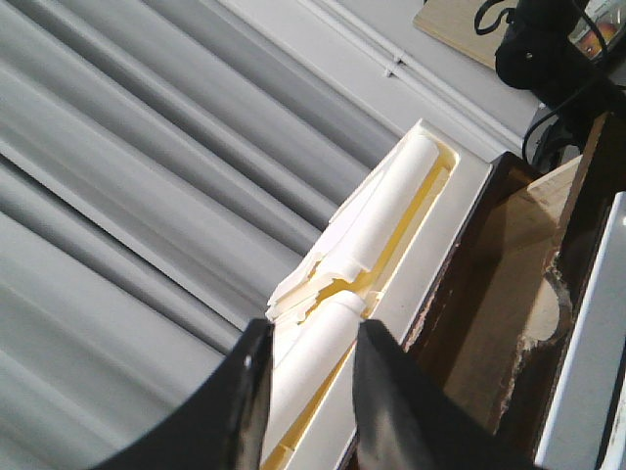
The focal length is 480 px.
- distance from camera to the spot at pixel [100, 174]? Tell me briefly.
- 85.3cm from the camera.
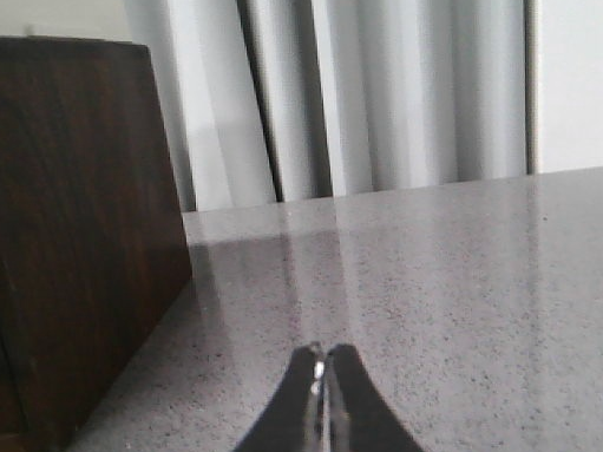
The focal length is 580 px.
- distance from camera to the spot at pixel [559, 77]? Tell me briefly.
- 71.9cm from the camera.
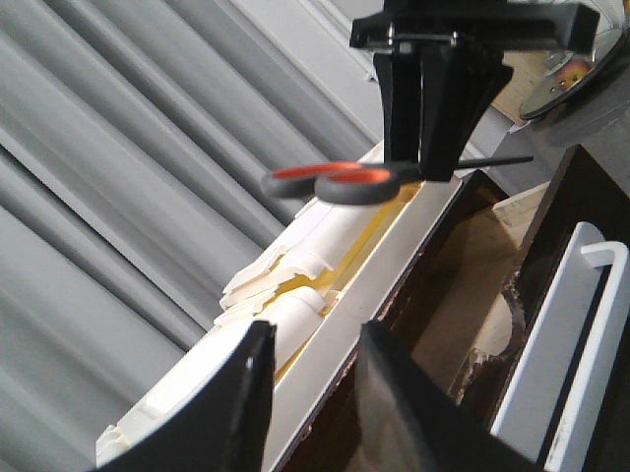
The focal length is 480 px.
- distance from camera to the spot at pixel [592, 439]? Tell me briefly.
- 21.5cm from the camera.
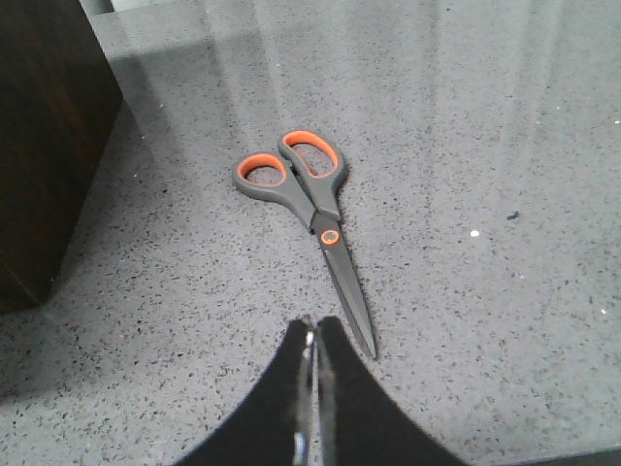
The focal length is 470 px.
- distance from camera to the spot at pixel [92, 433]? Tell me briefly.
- 23.2cm from the camera.
